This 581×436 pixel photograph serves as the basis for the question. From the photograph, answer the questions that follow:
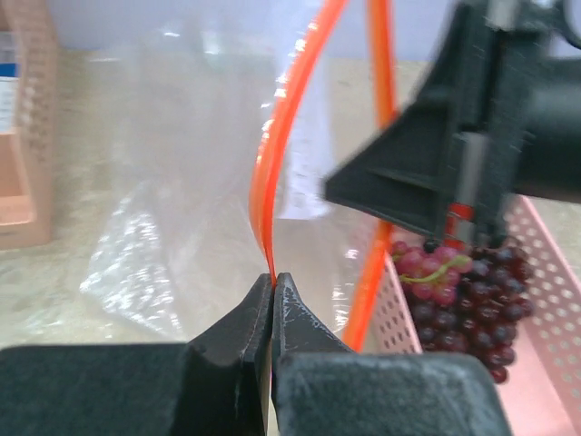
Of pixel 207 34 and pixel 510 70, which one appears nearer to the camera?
pixel 510 70

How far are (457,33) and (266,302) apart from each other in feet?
0.429

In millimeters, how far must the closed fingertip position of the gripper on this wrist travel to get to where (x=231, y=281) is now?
228

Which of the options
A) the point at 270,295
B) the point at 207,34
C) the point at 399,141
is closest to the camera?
the point at 270,295

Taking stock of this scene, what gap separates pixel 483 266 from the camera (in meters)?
0.380

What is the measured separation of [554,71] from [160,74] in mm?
500

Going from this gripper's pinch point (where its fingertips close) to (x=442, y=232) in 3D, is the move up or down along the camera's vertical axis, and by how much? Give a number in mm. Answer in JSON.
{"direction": "up", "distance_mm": 20}

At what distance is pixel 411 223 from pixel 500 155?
0.055 m

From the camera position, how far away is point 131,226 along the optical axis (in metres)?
0.373

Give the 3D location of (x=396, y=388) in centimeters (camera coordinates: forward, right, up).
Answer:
(3.0, 0.9, -1.5)

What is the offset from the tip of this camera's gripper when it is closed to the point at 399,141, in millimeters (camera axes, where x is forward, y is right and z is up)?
(28, 61, 65)

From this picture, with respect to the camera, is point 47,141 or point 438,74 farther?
point 47,141

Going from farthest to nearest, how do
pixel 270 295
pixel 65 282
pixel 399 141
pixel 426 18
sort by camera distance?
1. pixel 426 18
2. pixel 65 282
3. pixel 399 141
4. pixel 270 295

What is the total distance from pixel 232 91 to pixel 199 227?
23.7 centimetres

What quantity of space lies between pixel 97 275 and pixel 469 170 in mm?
336

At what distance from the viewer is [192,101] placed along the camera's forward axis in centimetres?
49.0

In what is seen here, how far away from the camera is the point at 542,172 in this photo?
13.4cm

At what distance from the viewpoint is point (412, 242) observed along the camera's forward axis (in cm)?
43.9

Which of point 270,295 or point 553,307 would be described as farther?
point 553,307

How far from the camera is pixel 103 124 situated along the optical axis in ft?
1.430

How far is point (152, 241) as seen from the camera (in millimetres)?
370

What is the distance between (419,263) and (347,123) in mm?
280

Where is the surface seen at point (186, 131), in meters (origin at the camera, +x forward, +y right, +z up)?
(0.459, -0.141, 0.117)

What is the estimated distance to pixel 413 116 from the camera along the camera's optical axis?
0.167 metres

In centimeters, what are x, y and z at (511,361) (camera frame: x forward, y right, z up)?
(33.1, 20.5, -13.3)

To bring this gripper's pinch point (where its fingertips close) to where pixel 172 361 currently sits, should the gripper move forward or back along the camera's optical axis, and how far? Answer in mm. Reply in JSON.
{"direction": "back", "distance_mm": 116}

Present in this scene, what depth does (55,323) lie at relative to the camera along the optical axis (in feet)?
1.014
